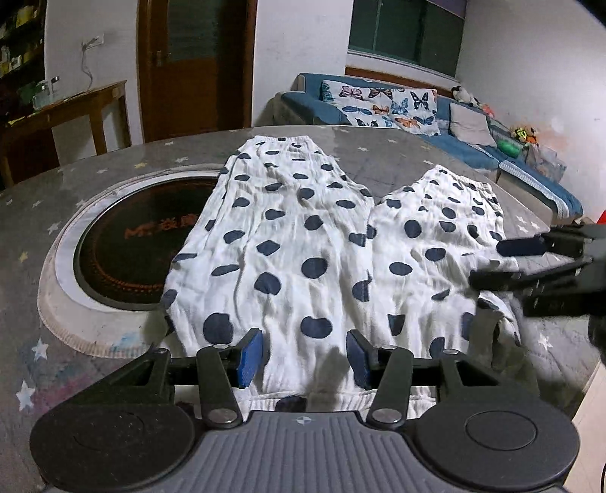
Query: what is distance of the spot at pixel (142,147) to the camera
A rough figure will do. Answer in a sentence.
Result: The estimated depth of the spot at pixel (142,147) from the camera is 47 centimetres.
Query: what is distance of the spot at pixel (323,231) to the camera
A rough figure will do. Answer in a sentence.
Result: The estimated depth of the spot at pixel (323,231) from the camera is 26 centimetres.
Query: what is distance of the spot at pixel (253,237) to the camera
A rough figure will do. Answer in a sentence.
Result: The estimated depth of the spot at pixel (253,237) from the camera is 25 centimetres.
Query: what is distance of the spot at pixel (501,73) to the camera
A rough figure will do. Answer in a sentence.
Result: The estimated depth of the spot at pixel (501,73) from the camera is 209 centimetres.
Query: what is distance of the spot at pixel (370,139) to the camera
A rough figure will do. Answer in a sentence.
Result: The estimated depth of the spot at pixel (370,139) from the camera is 57 centimetres.
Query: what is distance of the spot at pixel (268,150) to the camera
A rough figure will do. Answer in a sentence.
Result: The estimated depth of the spot at pixel (268,150) from the camera is 43 centimetres.
